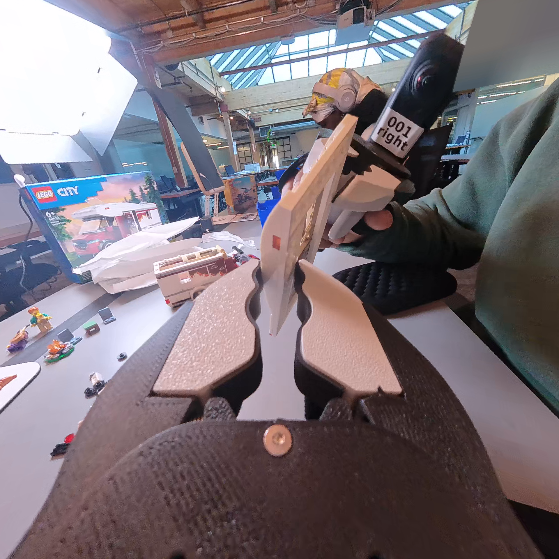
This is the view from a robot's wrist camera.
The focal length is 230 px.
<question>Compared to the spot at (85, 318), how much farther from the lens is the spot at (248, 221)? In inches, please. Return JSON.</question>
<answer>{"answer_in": 29.9}</answer>
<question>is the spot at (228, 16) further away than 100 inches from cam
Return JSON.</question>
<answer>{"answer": true}</answer>
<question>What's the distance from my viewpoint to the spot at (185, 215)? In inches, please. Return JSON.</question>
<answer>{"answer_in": 152.1}</answer>
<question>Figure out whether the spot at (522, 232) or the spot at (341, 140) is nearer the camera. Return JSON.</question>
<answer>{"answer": "spot at (341, 140)"}</answer>
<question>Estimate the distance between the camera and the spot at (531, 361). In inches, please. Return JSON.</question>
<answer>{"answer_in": 7.8}</answer>
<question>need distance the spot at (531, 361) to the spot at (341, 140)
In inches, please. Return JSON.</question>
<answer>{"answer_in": 9.6}</answer>
